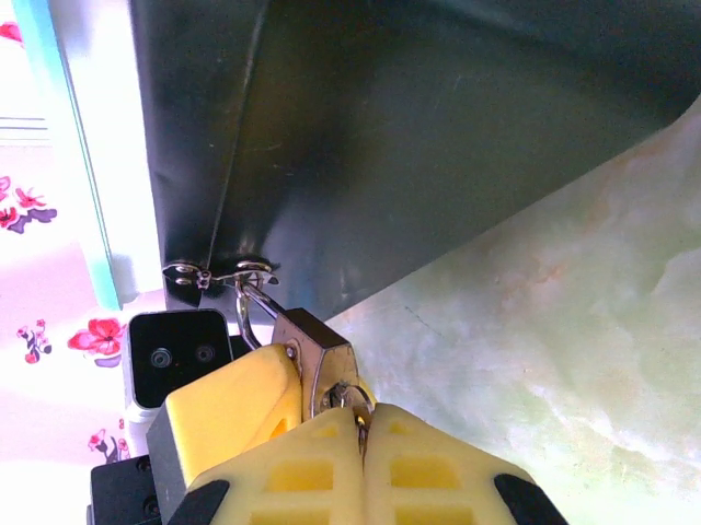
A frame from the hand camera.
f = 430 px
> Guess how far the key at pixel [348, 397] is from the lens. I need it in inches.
It's 3.9 inches away.
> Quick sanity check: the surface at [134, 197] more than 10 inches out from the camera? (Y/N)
Y
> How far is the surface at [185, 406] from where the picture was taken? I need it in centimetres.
The surface at [185, 406] sits about 10.6 centimetres away.
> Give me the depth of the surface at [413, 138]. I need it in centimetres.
Estimated at 8.0 centimetres.
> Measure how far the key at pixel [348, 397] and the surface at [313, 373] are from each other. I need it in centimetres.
Around 1.0 centimetres.
